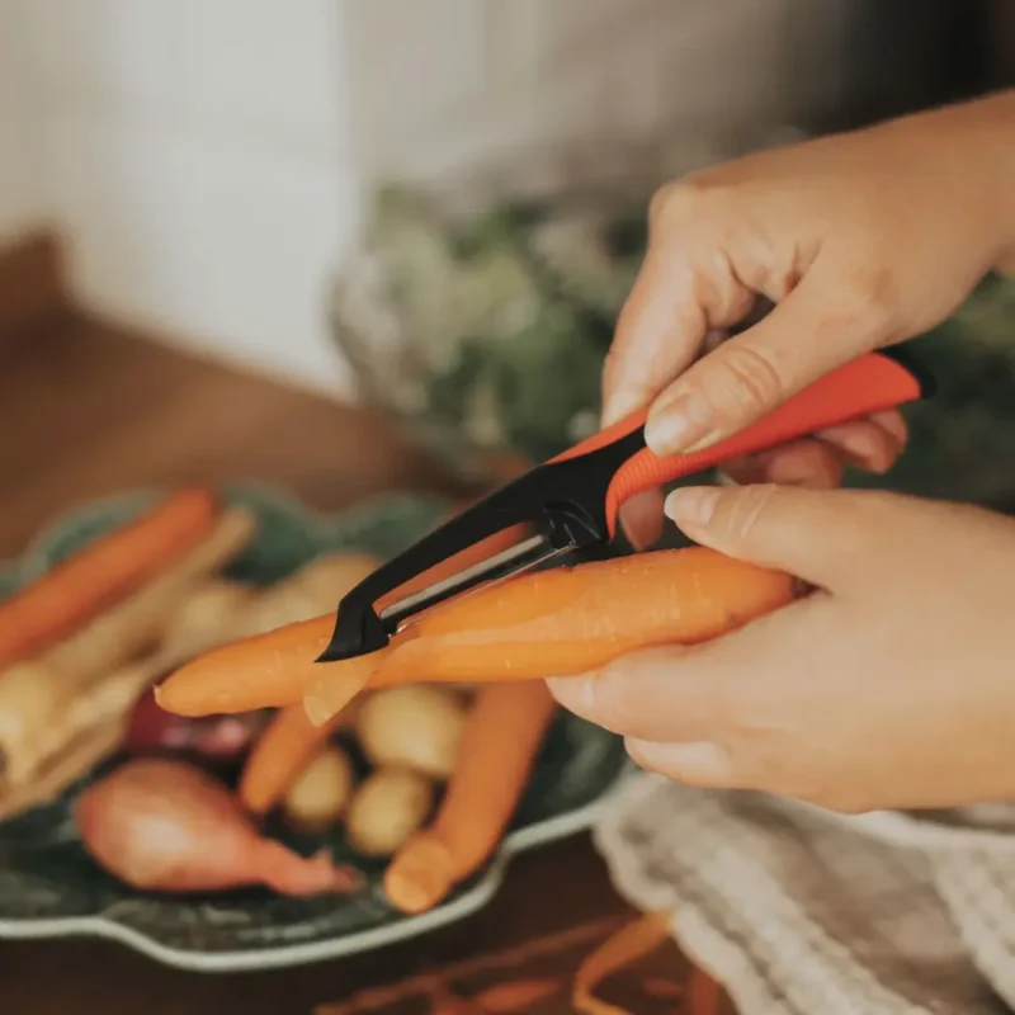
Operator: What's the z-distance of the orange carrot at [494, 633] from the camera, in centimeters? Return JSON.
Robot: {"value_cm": 53.6}
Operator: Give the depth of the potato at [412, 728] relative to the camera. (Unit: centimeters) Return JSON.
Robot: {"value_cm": 61.2}
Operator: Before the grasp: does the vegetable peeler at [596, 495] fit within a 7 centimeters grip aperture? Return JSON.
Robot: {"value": true}
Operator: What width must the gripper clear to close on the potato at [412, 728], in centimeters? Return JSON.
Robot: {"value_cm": 3.4}
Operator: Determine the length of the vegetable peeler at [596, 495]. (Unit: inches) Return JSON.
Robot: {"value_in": 7.2}
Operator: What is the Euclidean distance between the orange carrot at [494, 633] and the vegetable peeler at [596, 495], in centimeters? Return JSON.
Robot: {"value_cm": 4.8}
